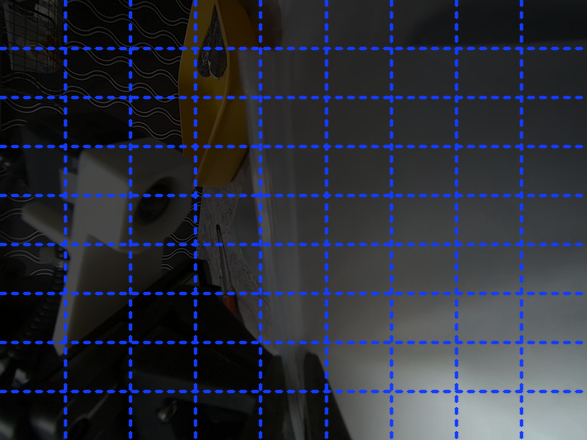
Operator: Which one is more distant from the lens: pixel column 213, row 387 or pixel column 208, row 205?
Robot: pixel column 208, row 205
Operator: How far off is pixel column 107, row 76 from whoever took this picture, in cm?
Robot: around 57.9 centimeters
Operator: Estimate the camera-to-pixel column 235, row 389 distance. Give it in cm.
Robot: around 10.7 centimeters
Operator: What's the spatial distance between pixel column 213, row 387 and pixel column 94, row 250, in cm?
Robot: around 6.6 centimeters
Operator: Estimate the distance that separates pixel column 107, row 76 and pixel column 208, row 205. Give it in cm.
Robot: around 32.5 centimeters
